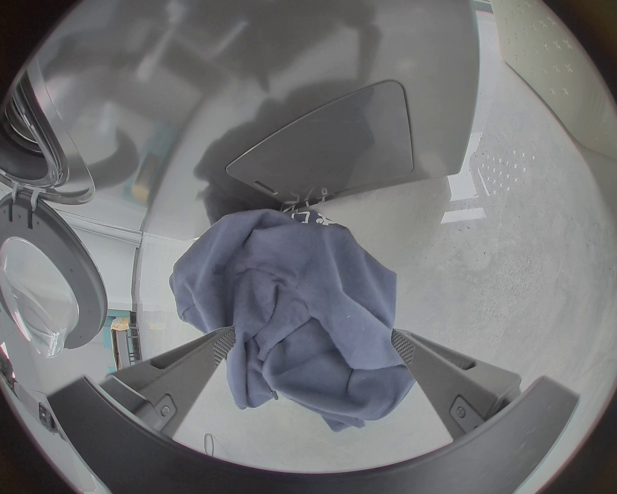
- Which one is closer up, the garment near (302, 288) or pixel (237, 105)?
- Between the garment near (302, 288) and pixel (237, 105), the one closer to the camera is pixel (237, 105).
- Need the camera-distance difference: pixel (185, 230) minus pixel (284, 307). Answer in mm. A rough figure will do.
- Pixel (185, 230) sits deeper in the scene than pixel (284, 307), by 140 mm.
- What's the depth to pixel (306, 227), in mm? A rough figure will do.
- The picture puts pixel (306, 227) at a depth of 135 mm.
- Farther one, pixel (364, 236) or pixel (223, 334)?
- Of pixel (364, 236) and pixel (223, 334), the more remote from the camera is pixel (364, 236).
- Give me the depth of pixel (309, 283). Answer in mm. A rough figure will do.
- Relative to the camera, pixel (309, 283) sits at a depth of 136 mm.
